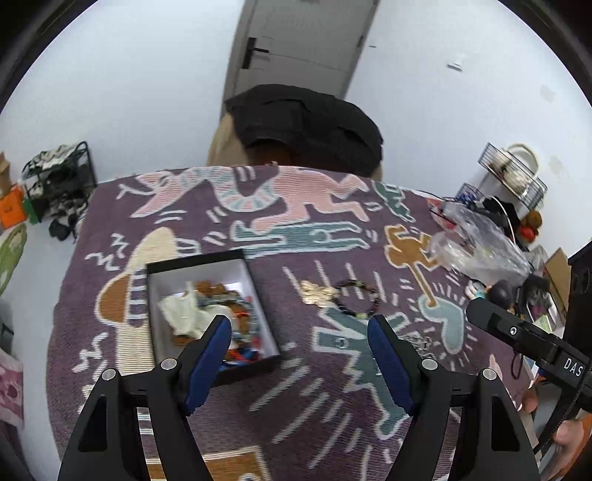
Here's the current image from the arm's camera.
Query: Not the pixel distance, the real one: how far is the surface at column 409, row 157 from the surface at column 327, row 91 (millimetres)?
Result: 846 millimeters or so.
Query: What's the as-the-crow-flies distance from the surface at column 199, row 149 to the surface at column 386, row 108 (millimetres)?
Result: About 1288 millimeters, straight-line.
Query: If you measured from the camera, would the surface at column 340, row 397 or the surface at column 409, row 157 be closer?
Result: The surface at column 340, row 397, it seems.
